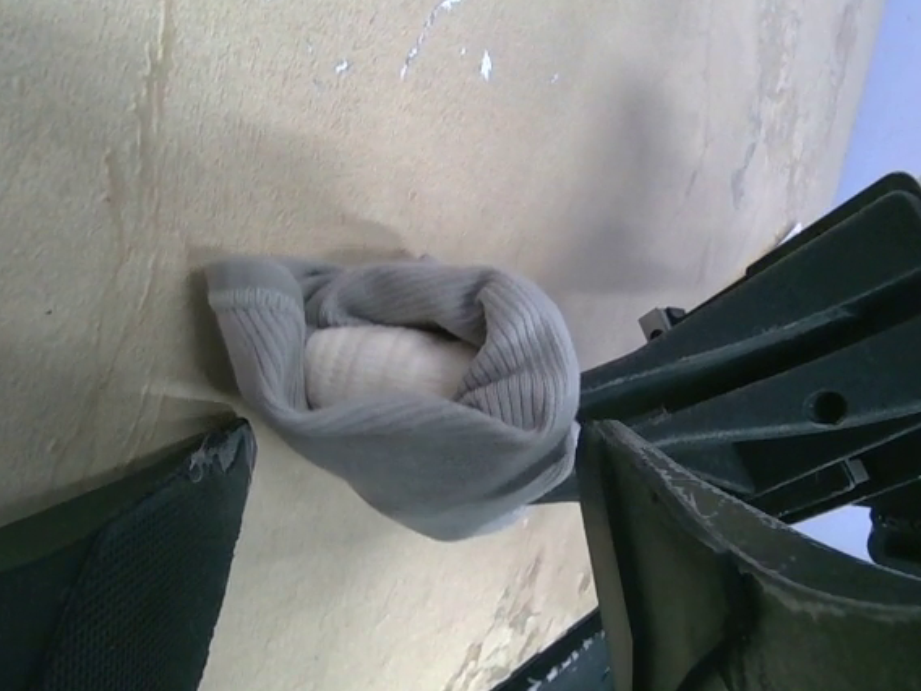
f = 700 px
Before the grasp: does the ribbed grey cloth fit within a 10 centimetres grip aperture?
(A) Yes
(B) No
A
